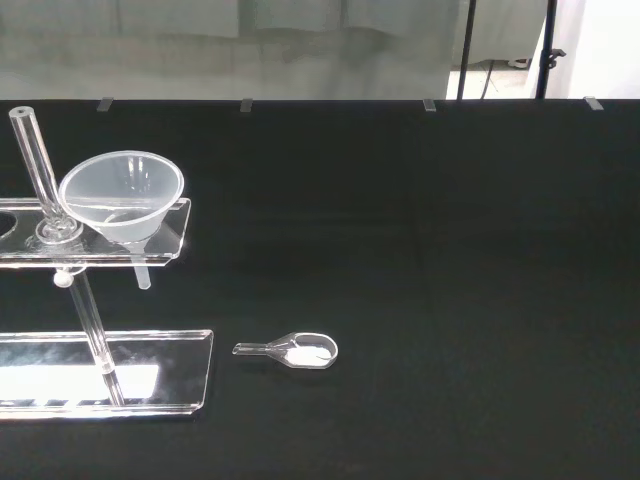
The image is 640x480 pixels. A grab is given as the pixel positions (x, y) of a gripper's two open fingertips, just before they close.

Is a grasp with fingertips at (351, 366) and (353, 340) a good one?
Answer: No

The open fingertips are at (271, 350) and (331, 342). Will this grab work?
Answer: No

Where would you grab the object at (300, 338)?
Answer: [[294, 370], [308, 324]]

